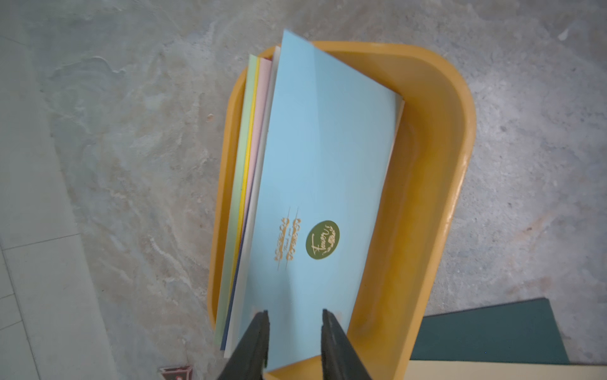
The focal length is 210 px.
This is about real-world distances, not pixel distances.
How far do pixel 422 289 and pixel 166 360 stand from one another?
351 mm

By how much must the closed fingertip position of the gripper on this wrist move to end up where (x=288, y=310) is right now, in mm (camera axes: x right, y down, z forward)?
(-6, 26, 58)

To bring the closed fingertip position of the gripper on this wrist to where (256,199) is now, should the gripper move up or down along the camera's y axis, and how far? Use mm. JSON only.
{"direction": "up", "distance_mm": 49}

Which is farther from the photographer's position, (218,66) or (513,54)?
(218,66)

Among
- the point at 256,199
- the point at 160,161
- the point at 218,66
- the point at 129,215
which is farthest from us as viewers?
the point at 129,215

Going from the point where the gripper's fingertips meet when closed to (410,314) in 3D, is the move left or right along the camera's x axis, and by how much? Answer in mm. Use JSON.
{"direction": "right", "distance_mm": 76}

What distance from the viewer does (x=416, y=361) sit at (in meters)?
0.201

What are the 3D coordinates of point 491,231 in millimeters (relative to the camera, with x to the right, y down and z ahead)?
(161, 27, 175)

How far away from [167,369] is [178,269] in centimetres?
14.7

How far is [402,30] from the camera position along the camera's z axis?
0.585ft

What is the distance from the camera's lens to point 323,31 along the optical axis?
0.196 m

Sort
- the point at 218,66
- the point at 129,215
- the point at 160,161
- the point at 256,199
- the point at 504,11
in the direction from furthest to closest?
1. the point at 129,215
2. the point at 160,161
3. the point at 218,66
4. the point at 504,11
5. the point at 256,199

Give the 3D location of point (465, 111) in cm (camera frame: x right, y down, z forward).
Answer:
(9.5, -4.5, 12.0)

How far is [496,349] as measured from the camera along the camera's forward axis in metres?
0.181

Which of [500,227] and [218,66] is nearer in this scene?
[500,227]

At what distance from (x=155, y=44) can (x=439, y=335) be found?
41.8 centimetres

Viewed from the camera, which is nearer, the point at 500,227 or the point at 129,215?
the point at 500,227

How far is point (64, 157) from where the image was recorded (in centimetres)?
32.1

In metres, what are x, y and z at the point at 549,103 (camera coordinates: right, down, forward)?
(0.187, -0.065, 0.157)

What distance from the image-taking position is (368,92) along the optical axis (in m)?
0.145

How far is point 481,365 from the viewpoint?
7.32 inches

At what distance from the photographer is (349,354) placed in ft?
0.218

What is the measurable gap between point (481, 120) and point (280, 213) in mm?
175

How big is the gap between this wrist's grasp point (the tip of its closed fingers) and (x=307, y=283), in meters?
0.062

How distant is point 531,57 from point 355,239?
0.595 feet

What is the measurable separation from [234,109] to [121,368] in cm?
43.0

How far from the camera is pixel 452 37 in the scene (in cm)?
16.9
